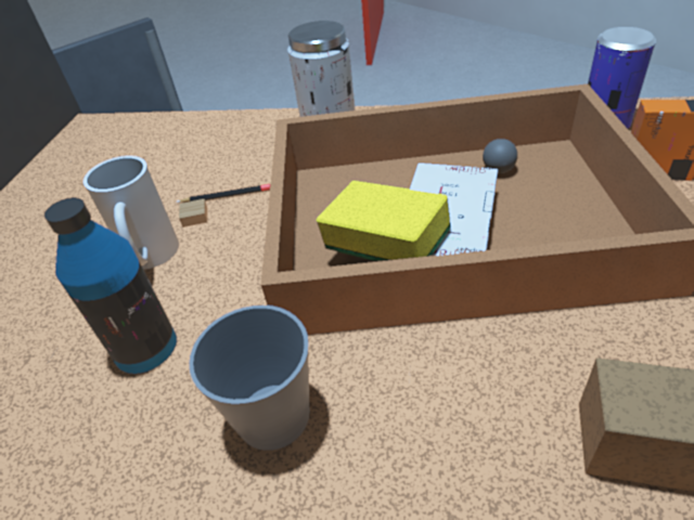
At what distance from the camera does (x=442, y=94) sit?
2763 millimetres

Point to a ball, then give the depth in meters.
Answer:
(500,155), 0.640 meters

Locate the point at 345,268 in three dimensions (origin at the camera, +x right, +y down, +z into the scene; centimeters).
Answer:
(-0.1, 0.7, 46.9)

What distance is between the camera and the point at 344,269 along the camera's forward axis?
46.8cm

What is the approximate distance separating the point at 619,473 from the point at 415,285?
0.692ft

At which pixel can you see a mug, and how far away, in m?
(133, 208), 0.554 m

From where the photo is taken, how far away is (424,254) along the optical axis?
497mm

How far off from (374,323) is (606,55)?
1.491ft

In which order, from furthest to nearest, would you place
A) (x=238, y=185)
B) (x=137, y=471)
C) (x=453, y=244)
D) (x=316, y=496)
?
(x=238, y=185) → (x=453, y=244) → (x=137, y=471) → (x=316, y=496)

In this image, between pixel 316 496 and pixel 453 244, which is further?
pixel 453 244

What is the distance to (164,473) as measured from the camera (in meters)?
0.42

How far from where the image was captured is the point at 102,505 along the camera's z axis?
410 mm

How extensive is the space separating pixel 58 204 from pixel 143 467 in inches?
8.76

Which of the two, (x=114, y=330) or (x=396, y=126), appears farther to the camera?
(x=396, y=126)

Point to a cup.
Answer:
(255, 368)

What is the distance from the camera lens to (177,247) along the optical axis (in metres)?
0.63

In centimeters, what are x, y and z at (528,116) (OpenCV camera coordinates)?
(23.6, -18.7, 68.2)

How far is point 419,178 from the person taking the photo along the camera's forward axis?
618 mm

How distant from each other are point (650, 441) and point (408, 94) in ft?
8.71

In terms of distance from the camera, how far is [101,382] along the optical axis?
0.50 m

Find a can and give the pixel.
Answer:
(621, 68)
